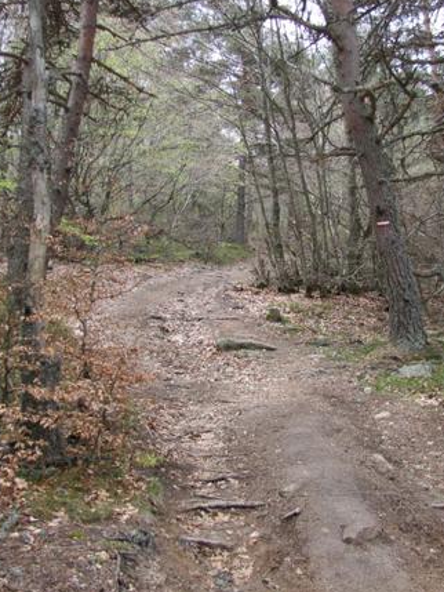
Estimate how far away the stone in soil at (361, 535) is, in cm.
540.6
